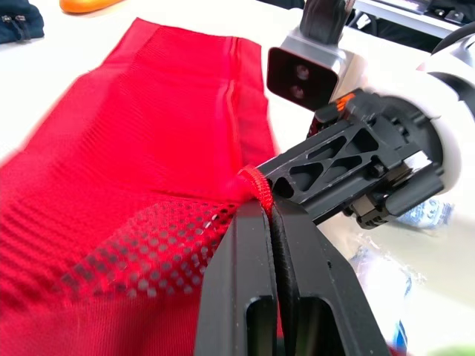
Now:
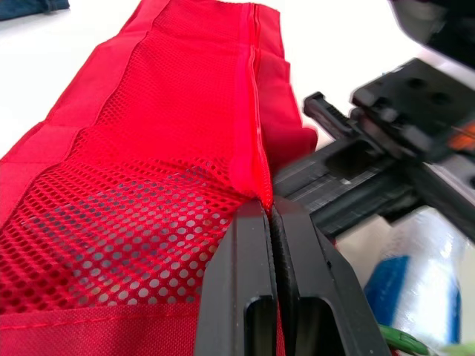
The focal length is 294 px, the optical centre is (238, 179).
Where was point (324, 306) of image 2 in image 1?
on the gripper
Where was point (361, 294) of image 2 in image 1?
on the gripper
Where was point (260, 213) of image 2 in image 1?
on the gripper
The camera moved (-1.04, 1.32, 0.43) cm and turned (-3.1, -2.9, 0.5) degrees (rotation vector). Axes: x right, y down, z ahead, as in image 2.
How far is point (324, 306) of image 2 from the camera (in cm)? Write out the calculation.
Match in image 1: it moves with the camera, so can't triangulate
Depth by eye ≈ 5.8 cm
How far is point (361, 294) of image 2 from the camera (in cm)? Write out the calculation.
Match in image 1: it moves with the camera, so can't triangulate
Depth by eye ≈ 6.0 cm
